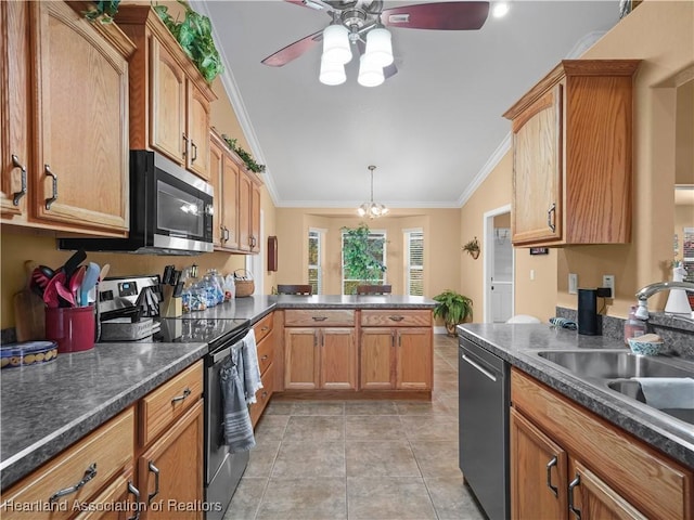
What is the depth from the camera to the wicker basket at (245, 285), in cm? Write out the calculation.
Edges: (244, 268), (244, 297)
Physical size parallel to the image plane: about 29.8 cm
Size in the image = 297 - 268 = 29 px
Focal length: about 360 px
Depth = focal length * physical size / size in the image = 360 * 29.8 / 29 = 369.9 cm
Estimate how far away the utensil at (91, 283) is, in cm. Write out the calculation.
Edges: (94, 262), (85, 305)
Physical size parallel to the image plane: about 17.0 cm
Size in the image = sqrt((94 - 85)^2 + (305 - 262)^2) = 44 px
Depth = focal length * physical size / size in the image = 360 * 17.0 / 44 = 139.1 cm
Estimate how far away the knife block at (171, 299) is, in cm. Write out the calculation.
Edges: (168, 284), (168, 317)
Physical size parallel to the image plane: about 20.7 cm
Size in the image = 317 - 284 = 33 px
Depth = focal length * physical size / size in the image = 360 * 20.7 / 33 = 225.8 cm
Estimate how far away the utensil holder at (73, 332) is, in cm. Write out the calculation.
Edges: (44, 328), (95, 328)
Physical size parallel to the image plane: about 18.8 cm
Size in the image = 95 - 44 = 51 px
Depth = focal length * physical size / size in the image = 360 * 18.8 / 51 = 132.7 cm
